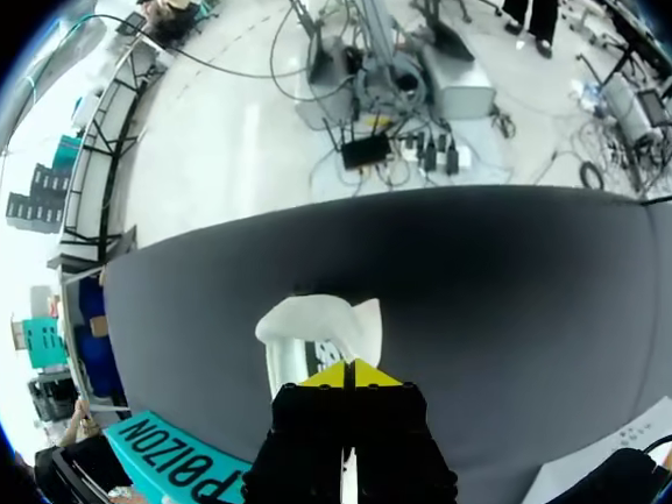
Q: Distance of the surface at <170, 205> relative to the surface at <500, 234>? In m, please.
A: 1.910 m
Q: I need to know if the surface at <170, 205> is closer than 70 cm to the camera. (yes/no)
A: No
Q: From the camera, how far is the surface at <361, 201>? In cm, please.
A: 25.7 cm
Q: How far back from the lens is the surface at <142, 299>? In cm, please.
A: 38.6 cm
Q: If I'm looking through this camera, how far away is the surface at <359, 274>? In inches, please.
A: 9.9 in
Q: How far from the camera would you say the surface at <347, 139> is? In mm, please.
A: 950 mm
